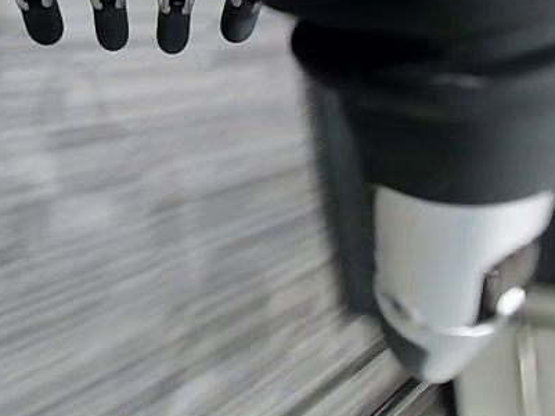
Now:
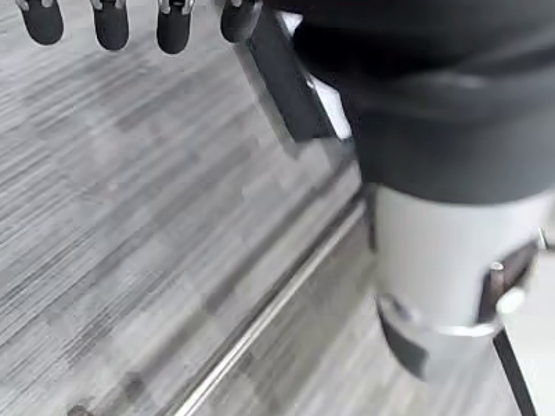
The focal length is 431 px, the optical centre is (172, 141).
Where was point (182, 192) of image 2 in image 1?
[241, 338]
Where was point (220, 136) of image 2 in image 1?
[284, 293]
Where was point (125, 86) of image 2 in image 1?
[225, 228]
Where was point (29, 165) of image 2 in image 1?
[136, 277]
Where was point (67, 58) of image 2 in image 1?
[190, 193]
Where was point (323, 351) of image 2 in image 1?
out of view
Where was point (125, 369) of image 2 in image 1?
out of view
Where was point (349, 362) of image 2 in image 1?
out of view
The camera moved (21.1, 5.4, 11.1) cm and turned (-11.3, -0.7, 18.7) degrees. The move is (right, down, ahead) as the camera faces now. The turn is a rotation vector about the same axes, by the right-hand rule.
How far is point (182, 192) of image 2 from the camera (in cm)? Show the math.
Match in image 1: (241, 338)
Lens distortion: small
Without the rotation = (241, 338) rotated by (11.3, 0.7, -18.7) degrees = (285, 214)
Parallax in x = 285 - 182 = 103 px
Pixels from centre = 285 - 172 = 113 px
Depth = (focal length × move right - pixels from centre × move ahead) / parallax = (431 × 21.1 - 113 × 11.1) / 103 = (9094.1 - 1254.3) / 103 = 7839.8 / 103 = 76.1 cm
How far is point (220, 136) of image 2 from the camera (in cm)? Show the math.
Match in image 1: (284, 293)
Lens distortion: small
Without the rotation = (284, 293) rotated by (11.3, 0.7, -18.7) degrees = (313, 162)
Parallax in x = 313 - 220 = 93 px
Pixels from centre = 313 - 172 = 141 px
Depth = (focal length × move right - pixels from centre × move ahead) / parallax = (431 × 21.1 - 141 × 11.1) / 93 = (9094.1 - 1565.1) / 93 = 7529 / 93 = 81.0 cm
